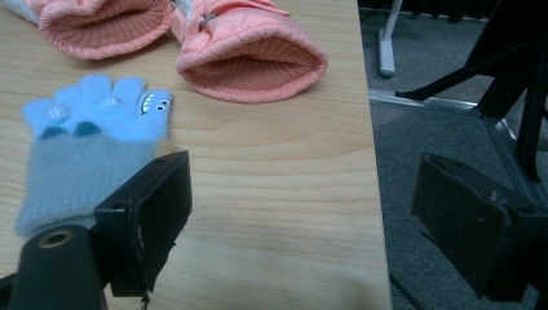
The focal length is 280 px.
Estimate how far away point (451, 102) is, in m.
1.21
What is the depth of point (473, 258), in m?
0.07
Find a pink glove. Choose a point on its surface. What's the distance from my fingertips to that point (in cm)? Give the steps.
Where the fingertips would meet: at (295, 171), depth: about 11.2 cm
Pink glove: at (250, 61), depth: about 19.3 cm
Ahead = object depth - fingertip depth = 19.3 - 11.2 = 8.1 cm
Right of the fingertips: about -2.5 cm
Down from the fingertips: about -7.1 cm
Straight-line distance = sqrt(ahead^2 + right^2 + down^2) = sqrt(8.1^2 + (-2.5)^2 + (-7.1)^2) = 11.1 cm
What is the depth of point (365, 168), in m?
0.16
